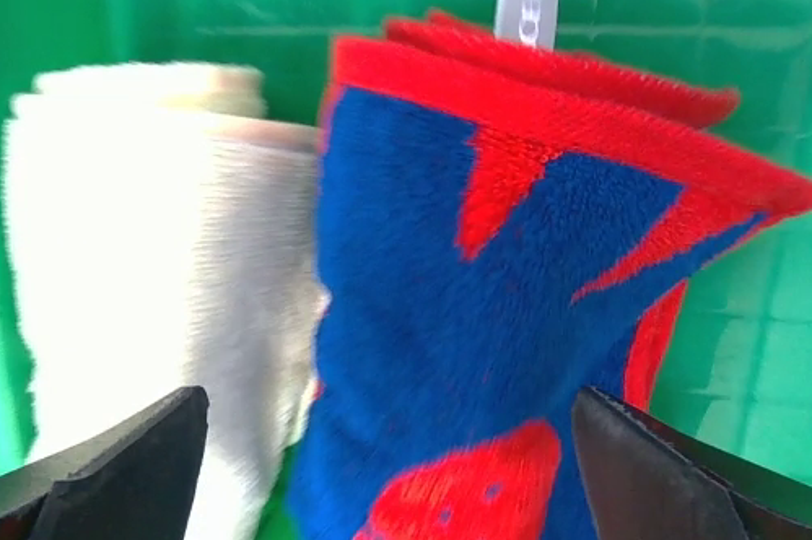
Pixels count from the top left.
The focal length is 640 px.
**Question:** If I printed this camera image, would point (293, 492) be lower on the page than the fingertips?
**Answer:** Yes

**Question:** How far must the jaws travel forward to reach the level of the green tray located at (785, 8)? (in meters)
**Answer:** 0.079m

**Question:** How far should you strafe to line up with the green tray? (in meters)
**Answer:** Right: 0.100m

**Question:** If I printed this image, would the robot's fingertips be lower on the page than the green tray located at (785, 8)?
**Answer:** Yes

